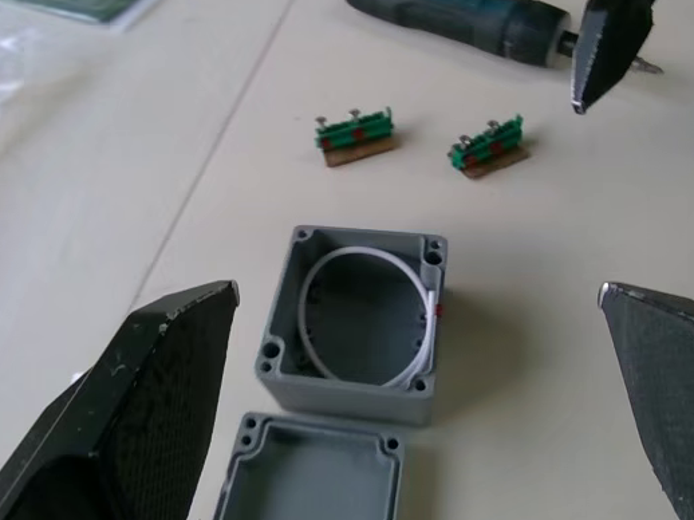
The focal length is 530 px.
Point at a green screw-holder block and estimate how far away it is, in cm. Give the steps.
Position in the image: (503, 137)
Endpoints: (452, 160), (521, 129)
Size in the image = sqrt((521 - 452)^2 + (160 - 129)^2) = 76 px
True size: about 4.5 cm
Depth = focal length * true size / size in the image = 530 * 4.5 / 76 = 31.4 cm
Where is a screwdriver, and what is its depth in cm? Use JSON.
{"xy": [515, 27], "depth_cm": 33.1}
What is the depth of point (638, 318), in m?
0.089
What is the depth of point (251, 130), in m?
0.343
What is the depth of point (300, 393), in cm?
21.1
